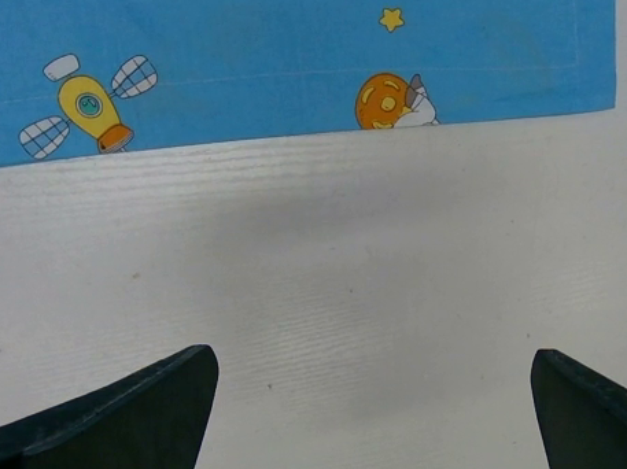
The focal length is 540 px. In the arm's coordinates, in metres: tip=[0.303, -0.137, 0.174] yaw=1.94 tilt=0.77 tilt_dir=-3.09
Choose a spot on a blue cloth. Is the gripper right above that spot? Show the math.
Blue cloth: pixel (111, 55)
Going straight down, the gripper lands at: (303, 284)
Error right in the picture ≈ -0.089 m
Error up in the picture ≈ 0.113 m
Picture right, in the arm's axes = (cos(yaw), sin(yaw)) = (cos(1.94), sin(1.94)) = (-0.361, 0.933)
Picture up, in the arm's axes = (-sin(yaw), cos(yaw)) = (-0.933, -0.361)
Move = error right × picture right + error up × picture up = -0.089 × (-0.361, 0.933) + 0.113 × (-0.933, -0.361) = (-0.073, -0.124) m
Goal = tip + move = (0.303, -0.137) + (-0.073, -0.124) = (0.230, -0.261) m
Length of the move = √((-0.073)² + (-0.124)²) = 0.144 m
Lined up (within 0.02 m)? 0.144 ≥ 0.02, so no
